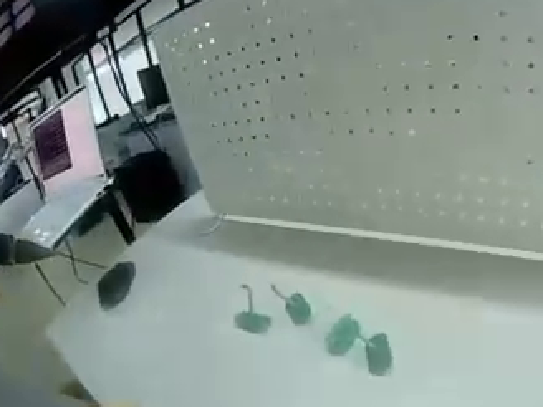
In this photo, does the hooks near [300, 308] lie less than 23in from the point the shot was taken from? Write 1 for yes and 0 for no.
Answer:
1
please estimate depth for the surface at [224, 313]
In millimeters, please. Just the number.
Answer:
422
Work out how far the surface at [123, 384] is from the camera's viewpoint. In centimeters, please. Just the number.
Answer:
36.3
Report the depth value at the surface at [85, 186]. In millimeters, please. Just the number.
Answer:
789
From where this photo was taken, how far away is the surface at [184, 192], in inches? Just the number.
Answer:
113.2
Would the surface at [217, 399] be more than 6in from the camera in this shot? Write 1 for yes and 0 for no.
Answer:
1
